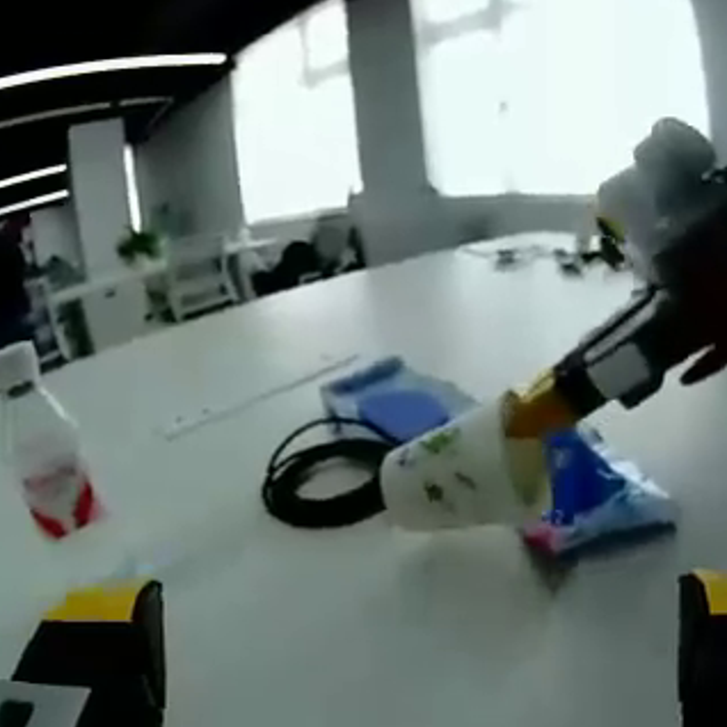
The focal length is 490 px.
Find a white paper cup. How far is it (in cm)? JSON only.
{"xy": [462, 476], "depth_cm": 24.6}
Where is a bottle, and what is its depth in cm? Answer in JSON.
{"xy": [42, 437], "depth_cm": 21.7}
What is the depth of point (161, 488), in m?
0.393
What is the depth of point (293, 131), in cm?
359.4
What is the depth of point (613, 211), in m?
0.223
